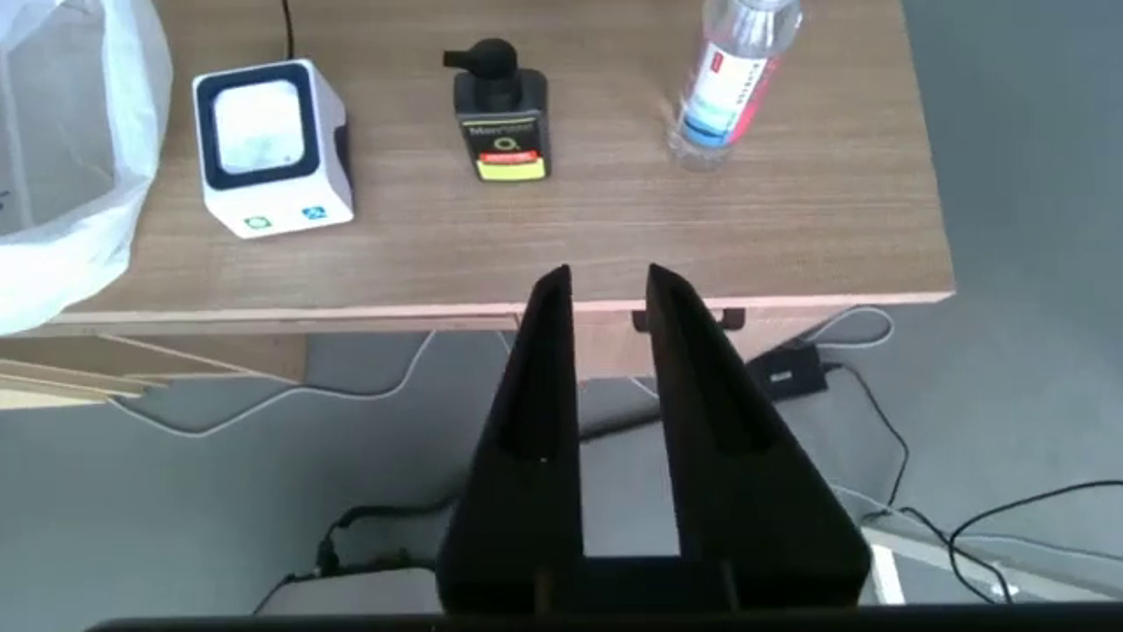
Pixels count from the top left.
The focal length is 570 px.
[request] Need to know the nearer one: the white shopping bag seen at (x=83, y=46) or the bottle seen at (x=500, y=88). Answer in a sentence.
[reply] The white shopping bag seen at (x=83, y=46) and the bottle seen at (x=500, y=88) differ in depth, and the closer of them is the bottle.
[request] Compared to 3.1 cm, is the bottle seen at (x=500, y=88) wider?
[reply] yes
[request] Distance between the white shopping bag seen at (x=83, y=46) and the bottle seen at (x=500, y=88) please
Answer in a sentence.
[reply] In the real scene, the white shopping bag seen at (x=83, y=46) and the bottle seen at (x=500, y=88) are separated by 16.4 in, point to point.
